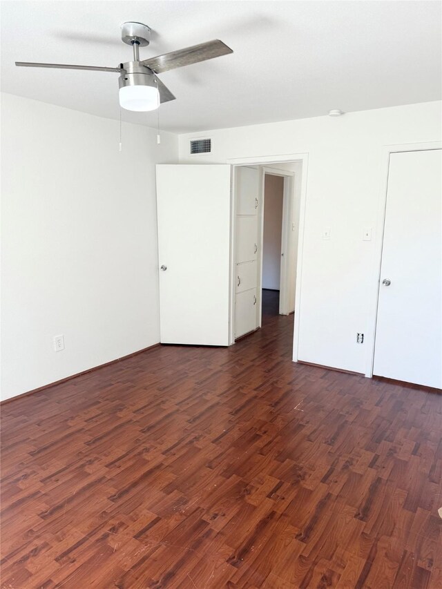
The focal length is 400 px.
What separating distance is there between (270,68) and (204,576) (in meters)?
2.77

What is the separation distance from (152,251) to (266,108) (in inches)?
77.3

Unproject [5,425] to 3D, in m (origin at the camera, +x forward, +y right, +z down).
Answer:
(2.91, -1.58, 0.96)

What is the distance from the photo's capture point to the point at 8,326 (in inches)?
125

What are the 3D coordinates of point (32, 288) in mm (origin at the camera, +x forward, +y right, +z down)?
(3330, -1584, -52)

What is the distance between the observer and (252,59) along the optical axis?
2.34 meters

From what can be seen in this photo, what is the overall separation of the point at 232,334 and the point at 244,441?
210 cm

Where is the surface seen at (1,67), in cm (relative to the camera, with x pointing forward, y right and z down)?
(246, -137, -142)

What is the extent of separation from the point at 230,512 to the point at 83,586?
0.75m

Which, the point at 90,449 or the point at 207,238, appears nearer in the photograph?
the point at 90,449

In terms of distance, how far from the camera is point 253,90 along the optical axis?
2947mm

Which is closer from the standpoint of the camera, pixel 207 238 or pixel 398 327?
pixel 398 327

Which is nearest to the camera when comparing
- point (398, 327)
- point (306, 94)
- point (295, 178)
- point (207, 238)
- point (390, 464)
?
point (390, 464)

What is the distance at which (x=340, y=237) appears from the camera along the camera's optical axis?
3793 millimetres

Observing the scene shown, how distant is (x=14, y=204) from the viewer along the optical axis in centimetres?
314

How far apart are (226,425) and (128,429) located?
71 centimetres

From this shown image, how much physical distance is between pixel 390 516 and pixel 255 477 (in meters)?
0.73

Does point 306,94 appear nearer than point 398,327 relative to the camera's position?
Yes

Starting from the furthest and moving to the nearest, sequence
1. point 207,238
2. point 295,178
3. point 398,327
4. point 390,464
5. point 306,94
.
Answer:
point 295,178 → point 207,238 → point 398,327 → point 306,94 → point 390,464

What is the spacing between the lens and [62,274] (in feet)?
11.7

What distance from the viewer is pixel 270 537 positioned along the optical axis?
6.23 ft

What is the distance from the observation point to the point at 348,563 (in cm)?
176

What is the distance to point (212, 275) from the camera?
4520 mm
